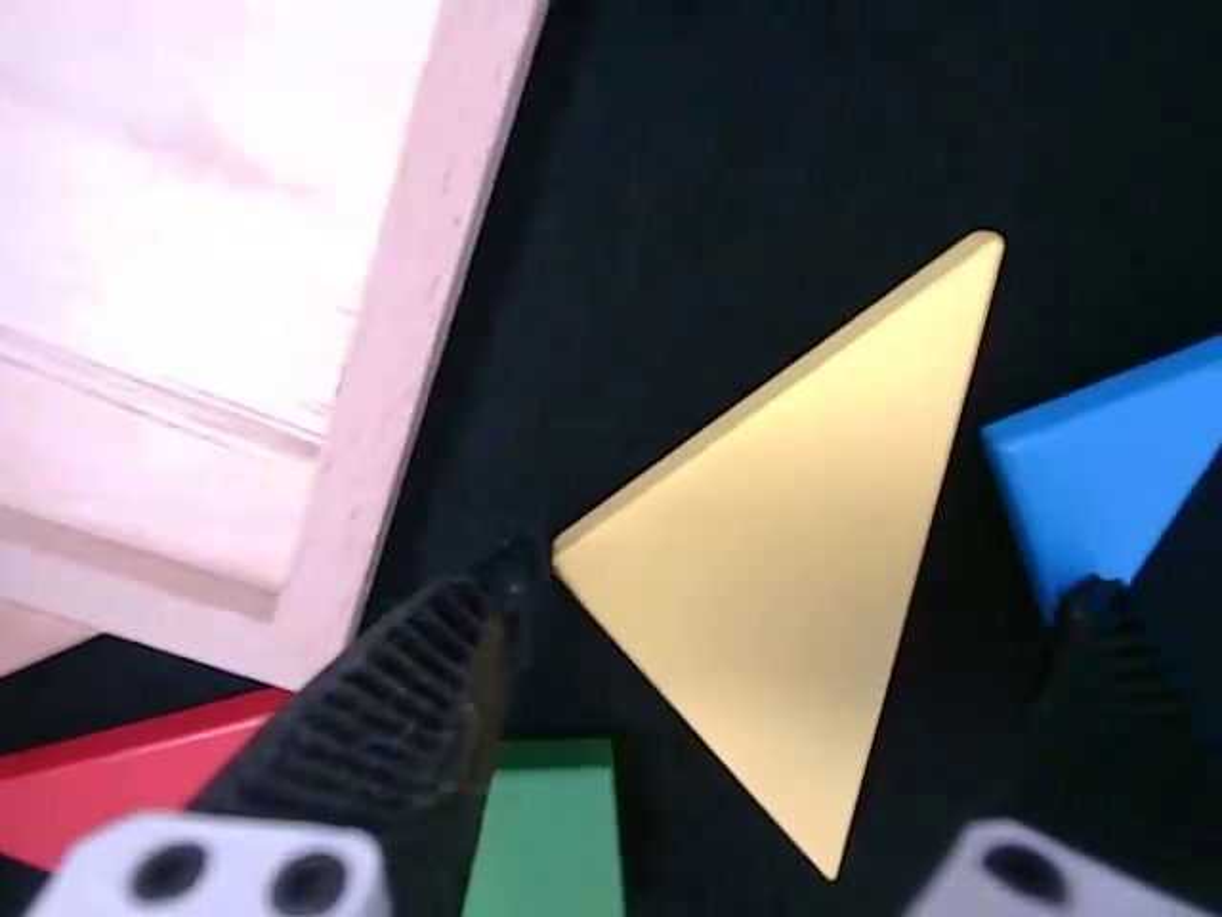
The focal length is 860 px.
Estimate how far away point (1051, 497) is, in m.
0.11
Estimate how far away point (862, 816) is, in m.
0.14
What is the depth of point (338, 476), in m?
0.11
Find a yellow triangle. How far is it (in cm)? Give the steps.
Position in the image: (764, 554)
Endpoints: (632, 481), (922, 558)
Apparent size = √((922 − 632)² + (558 − 481)²) = 300 px
True size ≈ 4.1 cm
Distance from the camera = focal length × true size / apparent size = 860 × 4.1 / 300 = 11.8 cm
